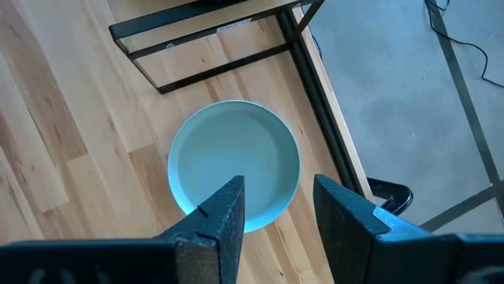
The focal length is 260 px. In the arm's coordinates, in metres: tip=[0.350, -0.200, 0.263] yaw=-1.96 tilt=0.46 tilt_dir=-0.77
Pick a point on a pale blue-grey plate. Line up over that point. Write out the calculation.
Pale blue-grey plate: pixel (233, 141)
Going straight down, the gripper lands at: (230, 167)
Gap right in the picture ≈ 0.004 m
Gap up in the picture ≈ 0.037 m
Picture right, in the arm's axes = (cos(yaw), sin(yaw)) = (cos(-1.96), sin(-1.96)) = (-0.379, -0.925)
Picture up, in the arm's axes = (-sin(yaw), cos(yaw)) = (0.925, -0.379)
Move = gap right × picture right + gap up × picture up = 0.004 × (-0.379, -0.925) + 0.037 × (0.925, -0.379) = (0.033, -0.018) m
Goal = tip + move = (0.350, -0.200) + (0.033, -0.018) = (0.383, -0.218) m
Distance to move = √(0.033² + (-0.018)²) = 0.038 m
Lined up already (within 0.02 m)? 0.038 ≥ 0.02, so no
